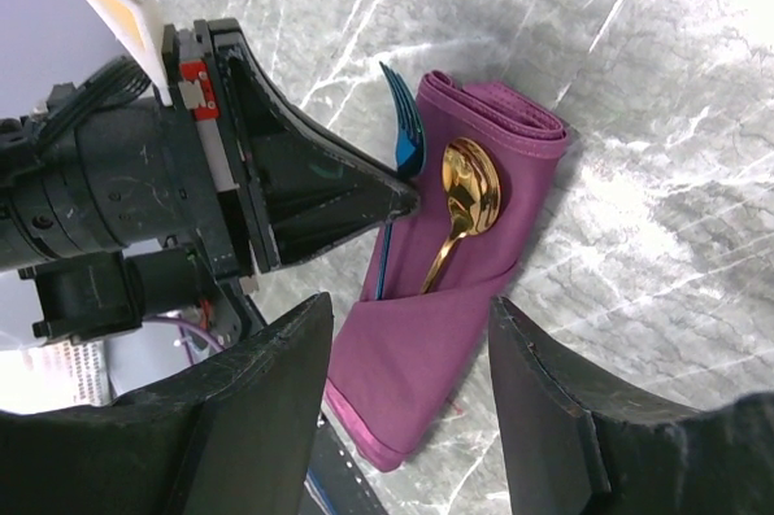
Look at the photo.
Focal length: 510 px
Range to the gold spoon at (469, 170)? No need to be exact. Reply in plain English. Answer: Close to 23 cm.
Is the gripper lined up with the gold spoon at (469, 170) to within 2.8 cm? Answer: No
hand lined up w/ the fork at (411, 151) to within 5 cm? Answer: Yes
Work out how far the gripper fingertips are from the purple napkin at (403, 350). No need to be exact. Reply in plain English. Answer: roughly 15 cm
